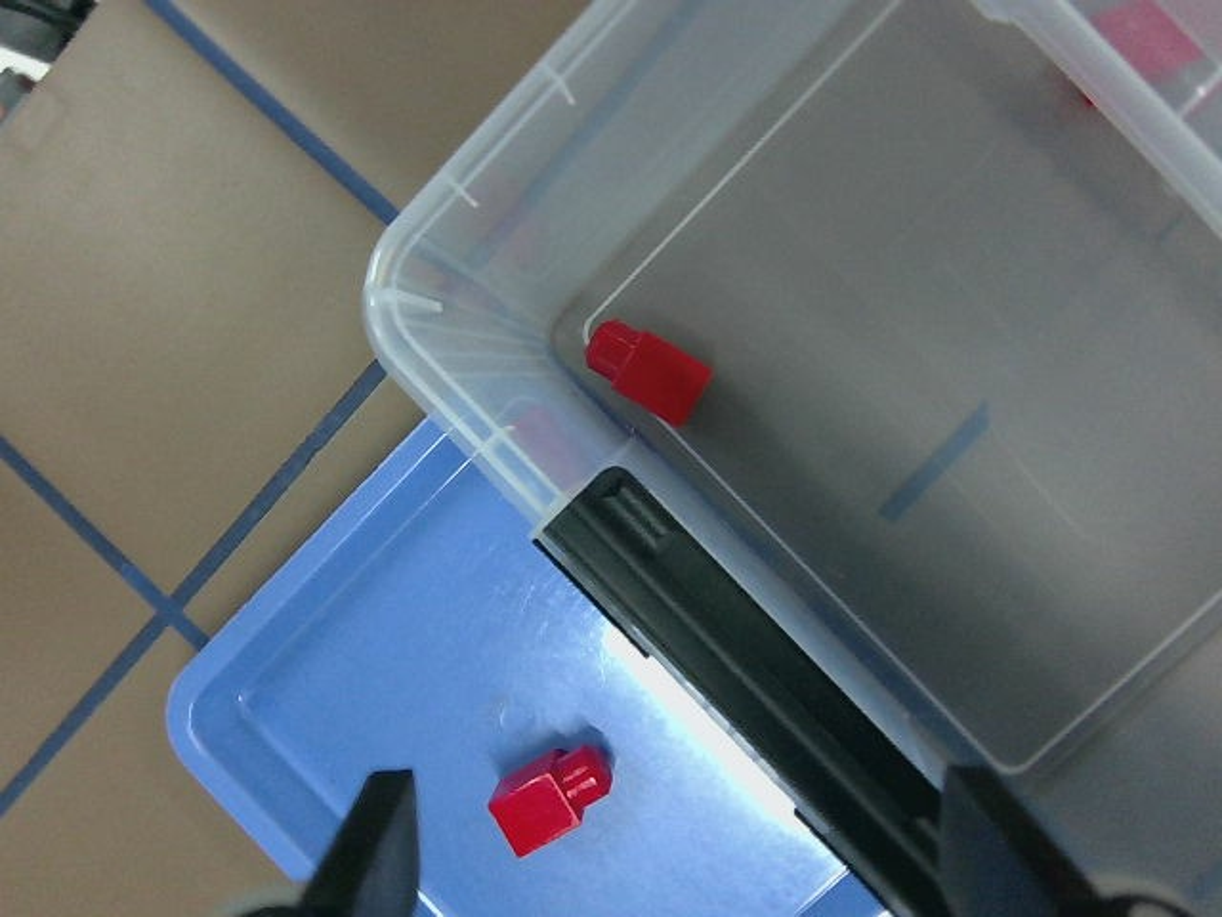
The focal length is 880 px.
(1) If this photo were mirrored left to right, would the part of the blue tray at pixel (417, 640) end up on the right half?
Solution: Yes.
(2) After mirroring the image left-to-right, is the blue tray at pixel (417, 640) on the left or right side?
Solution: Right.
